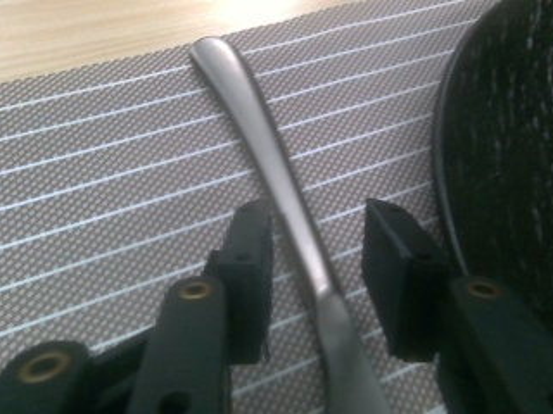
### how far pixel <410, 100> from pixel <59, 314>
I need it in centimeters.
13.9 centimeters.

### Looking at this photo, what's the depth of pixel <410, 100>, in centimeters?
14.3 centimeters.

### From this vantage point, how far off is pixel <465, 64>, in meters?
0.122 meters.

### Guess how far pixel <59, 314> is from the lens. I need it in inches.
4.2 inches.

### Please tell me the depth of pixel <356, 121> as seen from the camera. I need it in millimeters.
138 millimeters.

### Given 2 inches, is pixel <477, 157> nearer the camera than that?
No.

